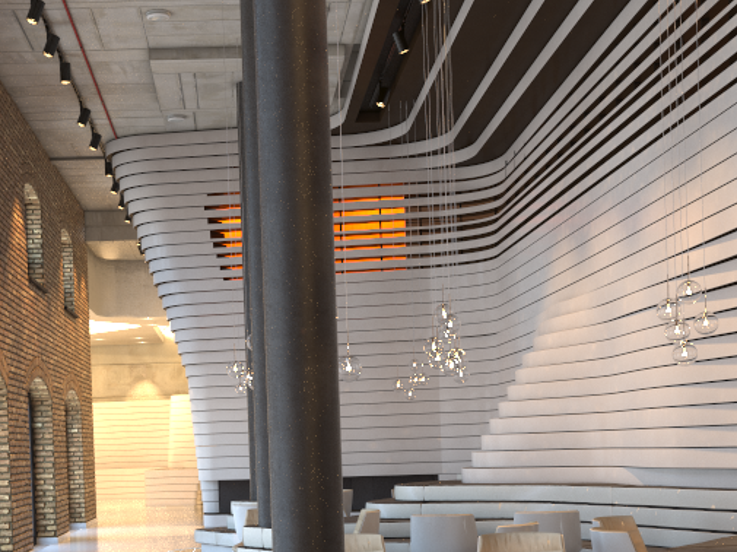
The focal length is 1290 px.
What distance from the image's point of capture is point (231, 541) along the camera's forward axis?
1543 centimetres

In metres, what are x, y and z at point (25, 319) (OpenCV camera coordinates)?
(-4.68, 0.57, 17.42)

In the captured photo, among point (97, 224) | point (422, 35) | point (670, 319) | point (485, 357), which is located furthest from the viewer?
point (97, 224)

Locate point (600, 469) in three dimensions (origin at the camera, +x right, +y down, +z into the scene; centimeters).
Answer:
(233, 195, 1299)

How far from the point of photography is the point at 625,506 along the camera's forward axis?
39.1 feet

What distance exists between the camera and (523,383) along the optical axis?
47.1ft

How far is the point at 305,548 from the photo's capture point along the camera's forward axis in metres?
6.35

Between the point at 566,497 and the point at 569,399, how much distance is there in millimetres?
1166

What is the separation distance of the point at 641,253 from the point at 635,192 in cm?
59

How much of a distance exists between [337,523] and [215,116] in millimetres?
13031

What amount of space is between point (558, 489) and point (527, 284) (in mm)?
4207

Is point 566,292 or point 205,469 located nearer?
point 566,292

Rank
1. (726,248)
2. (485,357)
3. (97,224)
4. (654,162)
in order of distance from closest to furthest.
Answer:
(726,248), (654,162), (485,357), (97,224)

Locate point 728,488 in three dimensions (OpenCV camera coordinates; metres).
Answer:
(3.01, 1.78, 10.83)

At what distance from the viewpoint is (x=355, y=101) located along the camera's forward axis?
17.7 meters

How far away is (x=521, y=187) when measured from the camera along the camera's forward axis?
57.4 ft

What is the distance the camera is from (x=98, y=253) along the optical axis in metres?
30.8

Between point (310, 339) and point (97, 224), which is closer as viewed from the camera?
point (310, 339)

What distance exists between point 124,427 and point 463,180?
20.5 metres

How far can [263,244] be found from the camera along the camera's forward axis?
6667 millimetres

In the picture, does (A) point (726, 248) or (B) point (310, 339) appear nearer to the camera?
(B) point (310, 339)

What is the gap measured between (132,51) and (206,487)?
24.1ft

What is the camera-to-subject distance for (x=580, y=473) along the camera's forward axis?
1317cm
